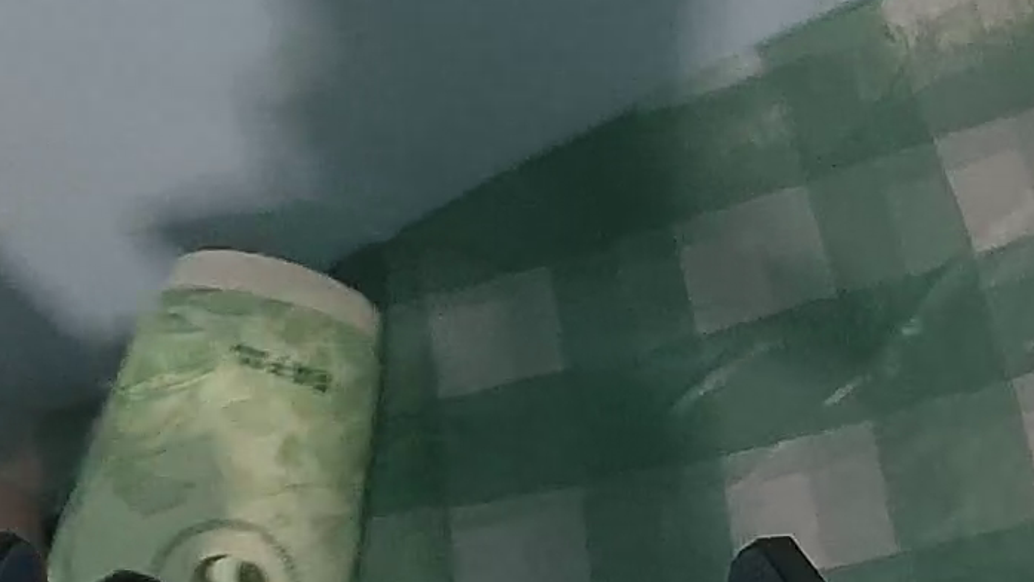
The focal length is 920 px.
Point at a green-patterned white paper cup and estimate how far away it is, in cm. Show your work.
Position in the image: (227, 455)
Edges: (56, 530), (354, 563)
Size in the image = √((354 - 56)² + (563 - 530)²) = 300 px
Actual size ≈ 7.0 cm
Depth = focal length · actual size / size in the image = 920 · 7.0 / 300 = 21.5 cm
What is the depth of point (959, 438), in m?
0.165
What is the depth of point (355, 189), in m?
0.243
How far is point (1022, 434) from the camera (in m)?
0.157
